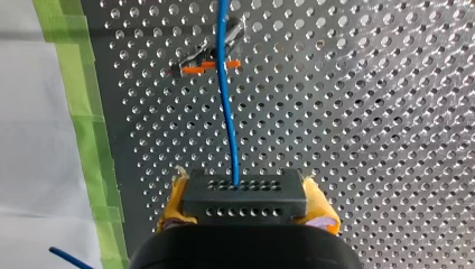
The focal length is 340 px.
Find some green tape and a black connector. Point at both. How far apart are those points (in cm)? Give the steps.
Green tape: at (84, 139), depth ≈ 40.3 cm
Black connector: at (244, 196), depth ≈ 11.2 cm
Gap in the image plane ≈ 18.7 cm
Depth gap = 40.3 − 11.2 = 29.1 cm
Total distance = √(gap in the image plane² + depth gap²) = √(18.7² + 29.1²) = 34.6 cm
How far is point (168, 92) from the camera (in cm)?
36.8
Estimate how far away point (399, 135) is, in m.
0.357
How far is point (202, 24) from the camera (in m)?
0.330
